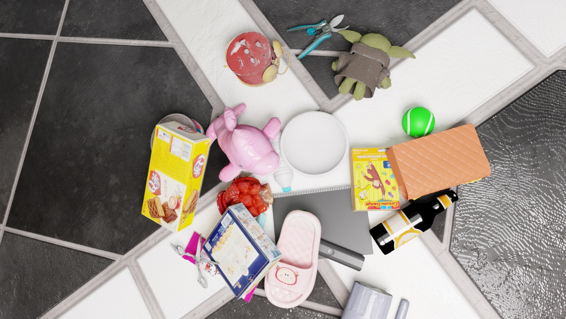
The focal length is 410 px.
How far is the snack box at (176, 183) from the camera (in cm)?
92.0
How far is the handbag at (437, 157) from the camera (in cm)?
80.6
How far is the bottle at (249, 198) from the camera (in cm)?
90.2
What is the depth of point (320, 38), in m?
0.955
